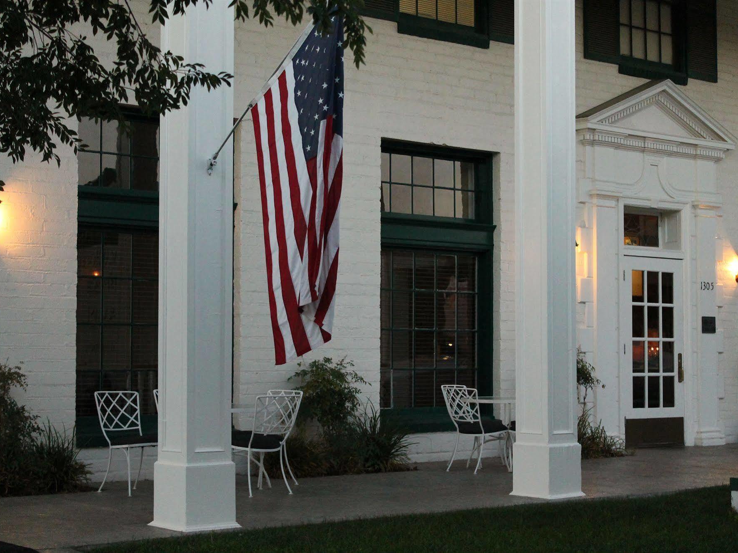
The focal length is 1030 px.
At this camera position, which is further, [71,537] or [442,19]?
[442,19]

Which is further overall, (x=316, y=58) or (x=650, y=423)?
(x=650, y=423)

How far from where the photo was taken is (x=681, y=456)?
11795 millimetres

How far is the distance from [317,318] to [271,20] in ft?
6.02

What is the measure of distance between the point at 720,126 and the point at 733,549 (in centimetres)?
836

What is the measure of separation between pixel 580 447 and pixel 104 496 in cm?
392

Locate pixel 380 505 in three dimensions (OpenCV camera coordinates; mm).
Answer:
(86, 1795, 8071)

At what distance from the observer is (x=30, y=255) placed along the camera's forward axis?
9.01 metres

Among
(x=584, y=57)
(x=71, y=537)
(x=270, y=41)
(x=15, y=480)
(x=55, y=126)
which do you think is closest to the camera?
(x=55, y=126)

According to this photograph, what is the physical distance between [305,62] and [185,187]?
1.25m

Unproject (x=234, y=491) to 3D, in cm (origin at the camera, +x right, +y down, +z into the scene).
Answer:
(-92, 148, 706)

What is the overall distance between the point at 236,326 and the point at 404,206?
2.55m

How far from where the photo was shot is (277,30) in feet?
34.4

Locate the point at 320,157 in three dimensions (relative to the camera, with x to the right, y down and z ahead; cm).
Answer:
(-29, -70, 606)

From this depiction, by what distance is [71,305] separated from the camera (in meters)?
9.20

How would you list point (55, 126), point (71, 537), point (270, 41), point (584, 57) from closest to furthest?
point (55, 126) < point (71, 537) < point (270, 41) < point (584, 57)

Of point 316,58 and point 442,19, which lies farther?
point 442,19

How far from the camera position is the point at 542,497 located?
819cm

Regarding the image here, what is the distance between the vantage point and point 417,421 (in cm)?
1127

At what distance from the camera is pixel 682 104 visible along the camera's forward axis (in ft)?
42.6

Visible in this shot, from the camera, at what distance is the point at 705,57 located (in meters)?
13.7

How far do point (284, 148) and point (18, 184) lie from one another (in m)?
3.72

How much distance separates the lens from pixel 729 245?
13591 millimetres
